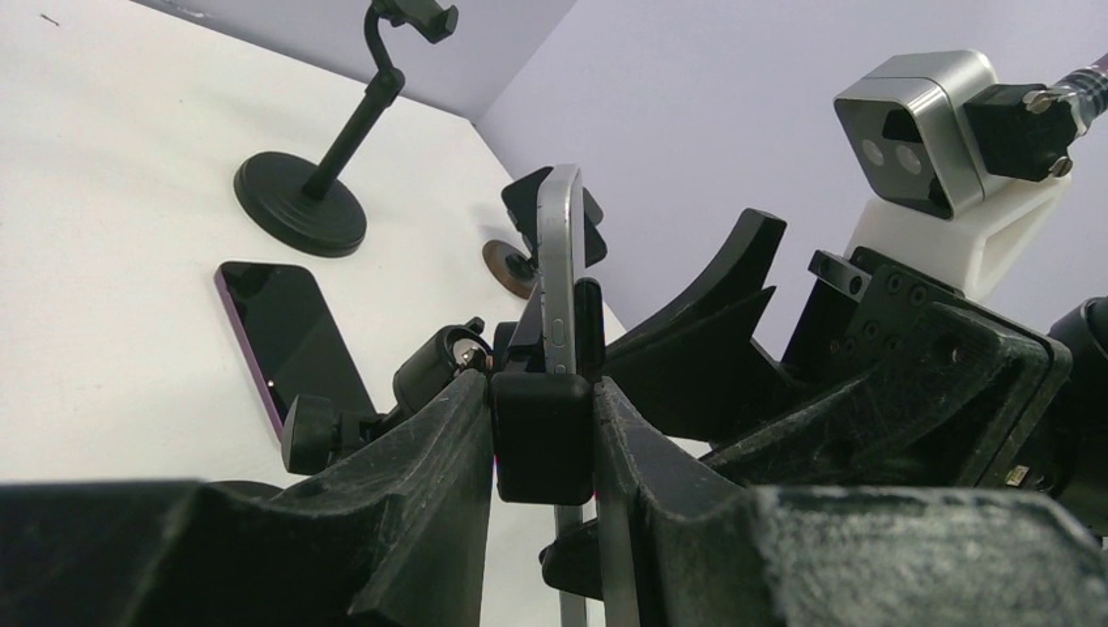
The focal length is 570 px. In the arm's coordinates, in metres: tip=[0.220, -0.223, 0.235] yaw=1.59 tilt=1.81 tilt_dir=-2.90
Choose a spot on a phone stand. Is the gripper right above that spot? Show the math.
Phone stand: at (298, 201)
Going straight down, the gripper lands: below the image
Error right in the image ≈ -0.117 m
Error up in the image ≈ 0.331 m
Image right, in the arm's axes = (cos(yaw), sin(yaw)) = (cos(1.59), sin(1.59)) = (-0.019, 1.000)
Image up, in the arm's axes = (-sin(yaw), cos(yaw)) = (-1.000, -0.019)
Move = error right × image right + error up × image up = -0.117 × (-0.019, 1.000) + 0.331 × (-1.000, -0.019) = (-0.329, -0.123) m
New position = tip + move = (0.220, -0.223) + (-0.329, -0.123) = (-0.109, -0.346) m
Length of the move = √((-0.329)² + (-0.123)²) = 0.351 m
Lined up (within 0.02 m)? 0.351 ≥ 0.02, so no
